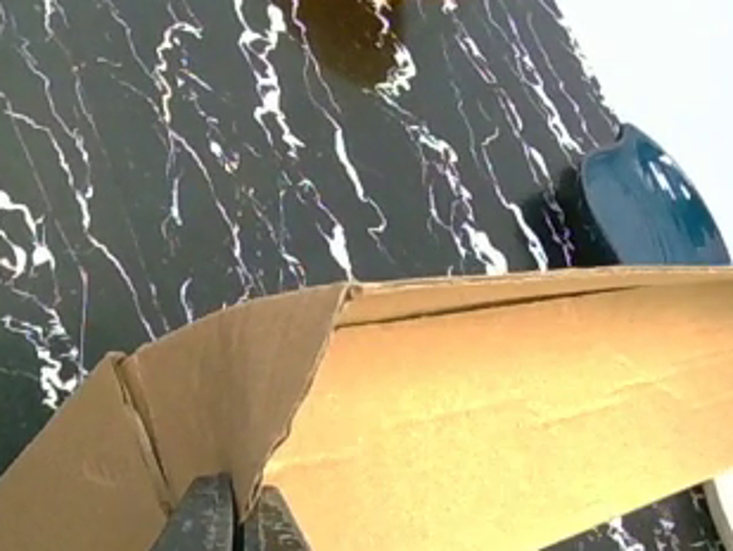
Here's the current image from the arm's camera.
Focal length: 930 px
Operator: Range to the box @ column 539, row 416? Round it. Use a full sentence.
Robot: The distance between the camera and the box @ column 539, row 416 comes out to 23 centimetres.
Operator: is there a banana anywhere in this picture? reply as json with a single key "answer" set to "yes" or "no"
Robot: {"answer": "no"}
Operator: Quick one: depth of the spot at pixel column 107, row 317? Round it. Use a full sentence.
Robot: The spot at pixel column 107, row 317 has a depth from the camera of 39 centimetres.
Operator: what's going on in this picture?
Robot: a gripper is at the edge of a piece of folded brown cardboard over a black surface with white marble-like veins, with a shiny dark blue object partly visible behind it.
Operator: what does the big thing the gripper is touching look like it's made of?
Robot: brown cardboard
